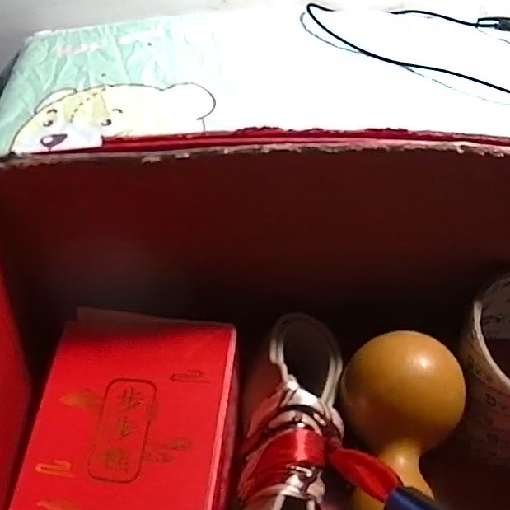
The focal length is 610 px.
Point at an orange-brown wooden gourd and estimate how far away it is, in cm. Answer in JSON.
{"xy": [401, 386], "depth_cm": 24.3}
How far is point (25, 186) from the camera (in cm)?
22.8
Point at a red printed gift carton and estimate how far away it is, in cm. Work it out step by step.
Location: (122, 487)
Edge pixels: (21, 467), (226, 494)
Apparent size = sqrt((226 - 21)^2 + (494 - 467)^2) = 207 px
True size: about 8.3 cm
Depth = focal length * true size / apparent size = 610 * 8.3 / 207 = 24.5 cm
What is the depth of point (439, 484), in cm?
26.6
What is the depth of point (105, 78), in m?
0.478
